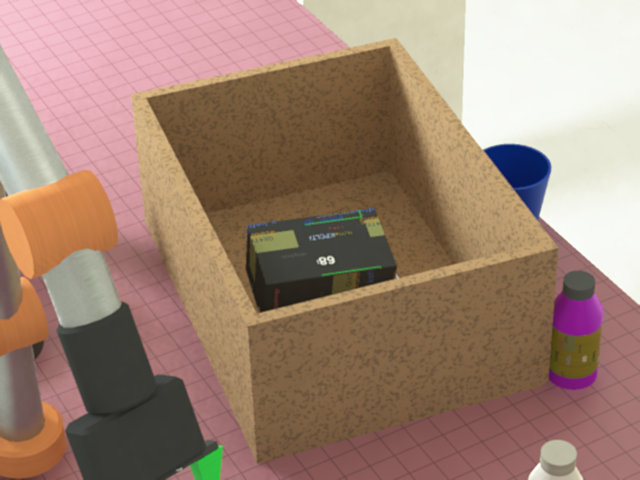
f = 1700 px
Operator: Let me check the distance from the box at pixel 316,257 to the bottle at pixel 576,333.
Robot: Around 0.26 m
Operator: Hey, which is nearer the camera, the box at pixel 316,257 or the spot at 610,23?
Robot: The box at pixel 316,257
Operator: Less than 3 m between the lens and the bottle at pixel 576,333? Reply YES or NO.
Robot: YES
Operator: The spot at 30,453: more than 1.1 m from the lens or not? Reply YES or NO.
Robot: YES
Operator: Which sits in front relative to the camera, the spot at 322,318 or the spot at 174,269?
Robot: The spot at 322,318
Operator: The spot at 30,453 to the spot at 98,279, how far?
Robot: Around 0.42 m
